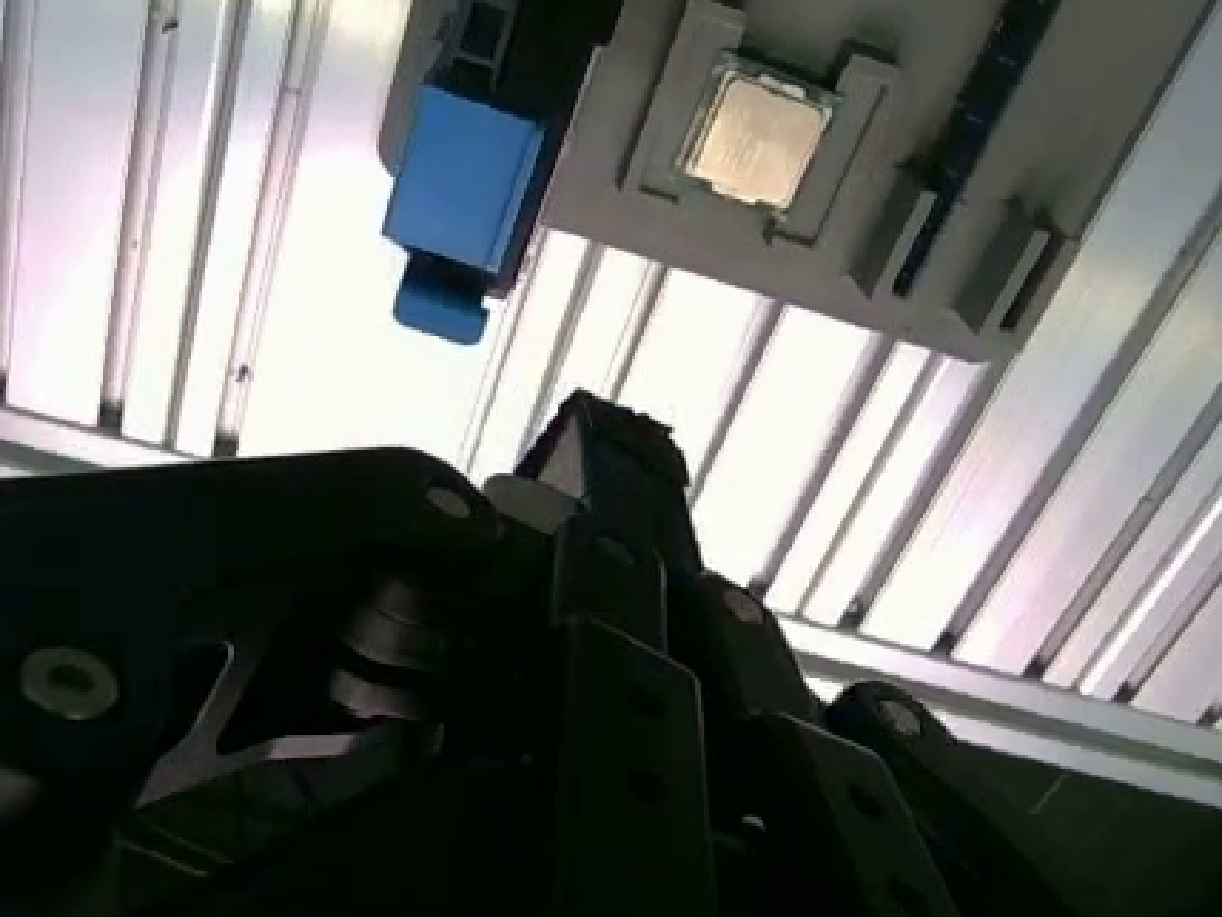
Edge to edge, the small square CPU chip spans 3.4 cm.
